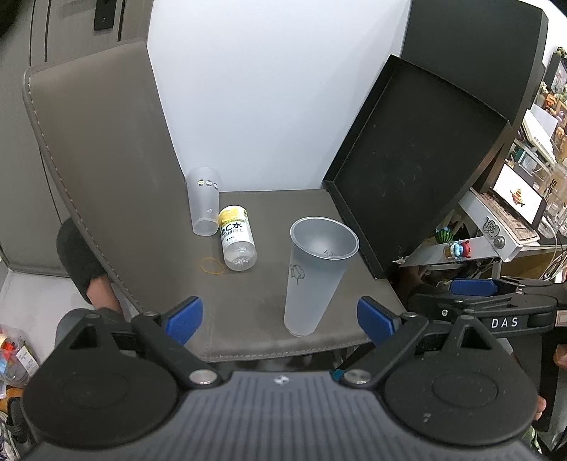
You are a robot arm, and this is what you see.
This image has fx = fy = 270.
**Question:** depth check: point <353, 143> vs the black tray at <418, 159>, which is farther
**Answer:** point <353, 143>

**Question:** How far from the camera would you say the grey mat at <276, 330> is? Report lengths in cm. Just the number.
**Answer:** 42.2

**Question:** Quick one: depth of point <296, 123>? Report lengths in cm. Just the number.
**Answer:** 60.3

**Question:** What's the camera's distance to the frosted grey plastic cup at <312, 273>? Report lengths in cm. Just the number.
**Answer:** 31.4

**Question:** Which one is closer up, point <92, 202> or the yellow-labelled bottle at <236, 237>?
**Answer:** point <92, 202>

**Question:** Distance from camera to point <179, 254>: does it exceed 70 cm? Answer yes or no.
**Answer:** No.

